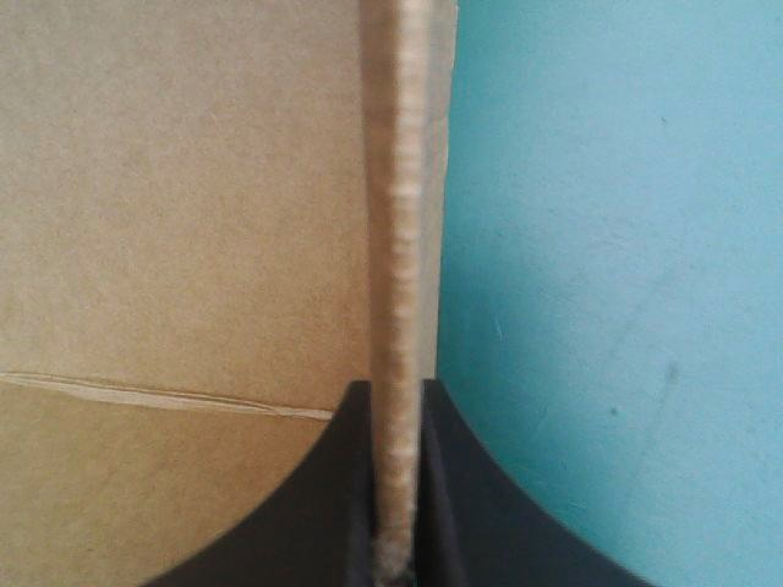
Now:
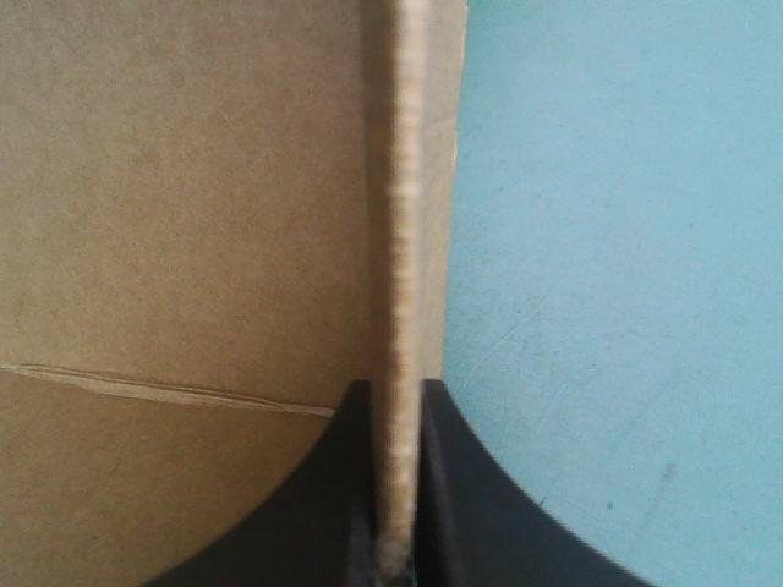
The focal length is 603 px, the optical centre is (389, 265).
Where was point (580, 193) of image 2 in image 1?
[550, 115]
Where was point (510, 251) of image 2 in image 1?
[487, 182]
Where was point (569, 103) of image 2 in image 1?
[530, 32]
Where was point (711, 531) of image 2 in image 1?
[726, 426]
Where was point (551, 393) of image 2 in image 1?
[541, 310]
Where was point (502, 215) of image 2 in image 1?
[476, 151]
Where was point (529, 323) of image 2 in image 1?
[512, 247]
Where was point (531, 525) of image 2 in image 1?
on the gripper
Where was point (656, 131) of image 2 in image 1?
[621, 39]
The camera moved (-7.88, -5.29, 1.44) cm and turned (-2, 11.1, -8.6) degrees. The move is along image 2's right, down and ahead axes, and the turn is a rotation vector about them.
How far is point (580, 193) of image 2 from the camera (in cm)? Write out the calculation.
In image 1: (550, 115)
Lens distortion: small
Without the rotation = (550, 115) rotated by (2, -11.1, 8.6) degrees = (452, 115)
Parallax in x = 452 - 580 = -128 px
Pixels from centre = 452 - 389 = 63 px
Depth = (focal length × move right - pixels from centre × move ahead) / parallax = (603 × (-7.88) - 63 × 1.44) / (-128) = (-4751.64 - 90.72) / (-128) = -4842.36 / (-128) = 37.8 cm
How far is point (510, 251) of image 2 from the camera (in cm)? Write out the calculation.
In image 1: (487, 182)
Lens distortion: small
Without the rotation = (487, 182) rotated by (2, -11.1, 8.6) degrees = (383, 169)
Parallax in x = 383 - 510 = -127 px
Pixels from centre = 383 - 389 = -6 px
Depth = (focal length × move right - pixels from centre × move ahead) / parallax = (603 × (-7.88) - (-6) × 1.44) / (-127) = (-4751.64 - (-8.64)) / (-127) = -4743 / (-127) = 37.3 cm
